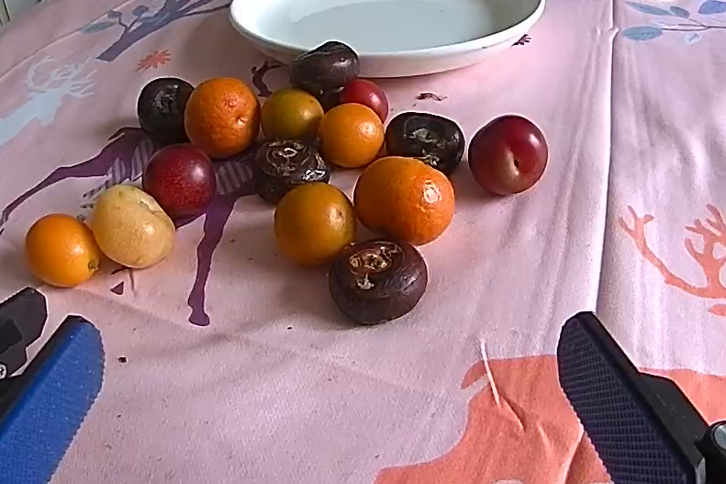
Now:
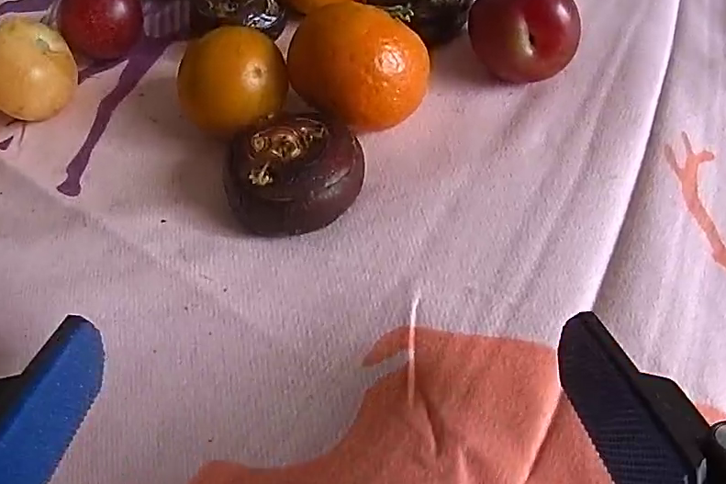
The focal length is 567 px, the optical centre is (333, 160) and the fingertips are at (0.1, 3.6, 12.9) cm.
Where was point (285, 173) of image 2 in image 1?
[380, 279]
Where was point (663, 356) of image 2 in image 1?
[646, 346]
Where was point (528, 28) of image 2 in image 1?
[513, 156]
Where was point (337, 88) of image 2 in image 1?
[401, 219]
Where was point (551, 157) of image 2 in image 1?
[543, 242]
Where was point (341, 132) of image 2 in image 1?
[407, 247]
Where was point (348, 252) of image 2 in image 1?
[428, 324]
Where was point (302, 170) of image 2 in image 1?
[391, 276]
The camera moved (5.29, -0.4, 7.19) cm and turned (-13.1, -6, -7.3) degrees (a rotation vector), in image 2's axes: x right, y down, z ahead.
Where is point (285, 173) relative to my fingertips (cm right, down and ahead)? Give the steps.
Same point in image 1: (380, 279)
Lens distortion: small
Corrected for the turn = (380, 279) rotated by (13.1, 6, 7.3) degrees = (432, 157)
Disparity in x = 432 - 285 = 147 px
Pixels from centre = 432 - 333 = 99 px
Depth = (focal length × move right - pixels from centre × move ahead) / disparity = (567 × 5.29 - 99 × 7.19) / 147 = (2999.43 - 711.81) / 147 = 2287.62 / 147 = 15.6 cm
Right of the camera = (x - centre x) × depth / focal length = (285 - 333) × 15.6 / 567 = -1.3 cm
Down from the camera = (y - centre y) × depth / focal length = (173 - 160) × 15.6 / 567 = 0.4 cm
Offset = (right, down, depth) - fingertips = (-1.3, 0.4, 15.6) - (0.1, 3.6, 12.9) = (-1.4, -3.2, 2.7) cm
Would the fingertips close on that exact spot? no
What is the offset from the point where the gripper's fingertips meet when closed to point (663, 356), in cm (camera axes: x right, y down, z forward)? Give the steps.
Same point in image 1: (646, 346)
Lens distortion: too large to triangulate
Depth ≈ 12.4 cm
Right of the camera ≈ 8.7 cm
Down from the camera ≈ 5.1 cm
Offset = (right, down, depth) - fingertips = (8.7, 5.1, 12.4) - (0.1, 3.6, 12.9) = (8.6, 1.5, -0.5) cm
Would the fingertips close on that exact spot? no
